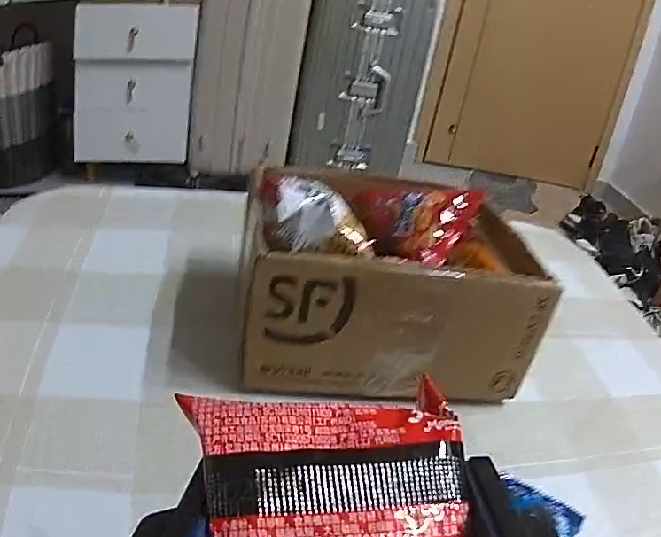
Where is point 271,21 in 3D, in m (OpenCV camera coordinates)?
(-0.215, -0.895, 1.819)

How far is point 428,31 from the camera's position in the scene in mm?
1856

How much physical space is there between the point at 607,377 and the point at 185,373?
446mm

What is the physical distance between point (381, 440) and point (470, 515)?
0.079 feet

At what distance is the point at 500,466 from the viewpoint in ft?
1.353

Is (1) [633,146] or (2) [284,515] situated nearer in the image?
(2) [284,515]

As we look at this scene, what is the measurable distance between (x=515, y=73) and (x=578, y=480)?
2.862 meters

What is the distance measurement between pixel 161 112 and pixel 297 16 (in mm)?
621

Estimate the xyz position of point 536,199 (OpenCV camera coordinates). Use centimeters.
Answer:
(110.0, -38.7, 277.1)

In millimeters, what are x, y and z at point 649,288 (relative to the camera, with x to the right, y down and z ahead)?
(1296, 53, 1950)

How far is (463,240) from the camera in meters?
0.517

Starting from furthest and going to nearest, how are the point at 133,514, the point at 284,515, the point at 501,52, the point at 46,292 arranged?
the point at 501,52 > the point at 46,292 > the point at 133,514 > the point at 284,515

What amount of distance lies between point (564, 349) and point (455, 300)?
23.4 cm

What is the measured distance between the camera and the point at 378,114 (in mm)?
2005

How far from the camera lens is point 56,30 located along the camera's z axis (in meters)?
1.814

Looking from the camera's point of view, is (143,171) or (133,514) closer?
(133,514)

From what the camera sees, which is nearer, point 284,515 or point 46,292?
point 284,515

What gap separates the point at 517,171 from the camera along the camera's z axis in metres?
3.152

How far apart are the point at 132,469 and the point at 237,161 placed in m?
1.847

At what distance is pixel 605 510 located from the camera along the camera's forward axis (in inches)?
15.14

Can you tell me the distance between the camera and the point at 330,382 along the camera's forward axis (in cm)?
45.4

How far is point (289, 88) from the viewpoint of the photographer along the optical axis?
6.427 ft

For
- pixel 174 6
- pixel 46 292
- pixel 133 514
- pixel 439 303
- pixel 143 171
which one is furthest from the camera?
pixel 143 171
